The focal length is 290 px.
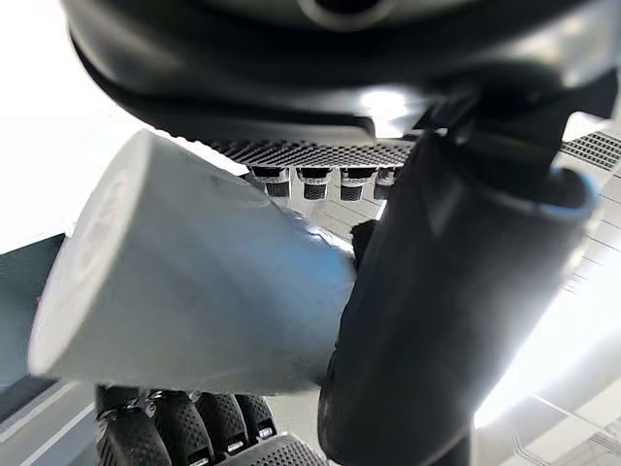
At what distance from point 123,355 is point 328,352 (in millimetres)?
62

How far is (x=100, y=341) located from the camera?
2.78 inches

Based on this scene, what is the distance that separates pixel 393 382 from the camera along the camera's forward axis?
0.219 ft

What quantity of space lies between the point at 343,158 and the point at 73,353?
0.08 m

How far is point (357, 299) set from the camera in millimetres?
72

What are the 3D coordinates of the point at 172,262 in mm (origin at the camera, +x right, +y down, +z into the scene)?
(-40, 4, 76)

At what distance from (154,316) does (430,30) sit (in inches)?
3.34

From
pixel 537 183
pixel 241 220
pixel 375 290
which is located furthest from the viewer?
pixel 241 220

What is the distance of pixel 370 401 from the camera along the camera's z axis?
0.266ft

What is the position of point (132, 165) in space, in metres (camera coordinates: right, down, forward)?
(-0.052, -0.022, 0.078)

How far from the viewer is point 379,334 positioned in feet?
0.21

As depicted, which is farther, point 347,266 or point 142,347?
point 347,266

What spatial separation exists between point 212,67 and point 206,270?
0.172 feet

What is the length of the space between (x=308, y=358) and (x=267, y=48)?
0.09m

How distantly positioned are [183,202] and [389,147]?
55 mm

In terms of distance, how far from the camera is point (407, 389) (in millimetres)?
66

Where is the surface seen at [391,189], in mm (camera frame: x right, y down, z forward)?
(14, -12, 62)

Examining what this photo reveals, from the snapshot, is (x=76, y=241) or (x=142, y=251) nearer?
(x=142, y=251)

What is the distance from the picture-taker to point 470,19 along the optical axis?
38 millimetres

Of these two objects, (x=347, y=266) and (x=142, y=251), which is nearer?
(x=142, y=251)

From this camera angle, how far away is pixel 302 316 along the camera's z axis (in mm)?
98

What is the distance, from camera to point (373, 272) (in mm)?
66

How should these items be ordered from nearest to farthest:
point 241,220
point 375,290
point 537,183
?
point 537,183
point 375,290
point 241,220
